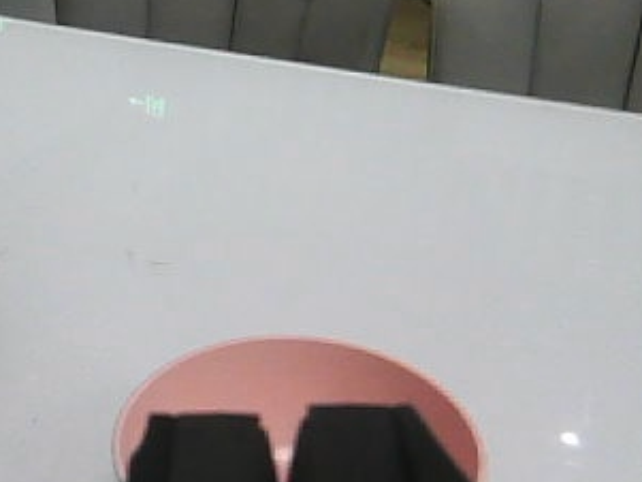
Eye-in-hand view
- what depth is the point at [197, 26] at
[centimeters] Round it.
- 134 cm
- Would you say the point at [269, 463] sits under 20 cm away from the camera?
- yes
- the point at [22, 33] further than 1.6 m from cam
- no
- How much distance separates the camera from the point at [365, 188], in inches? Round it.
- 29 in
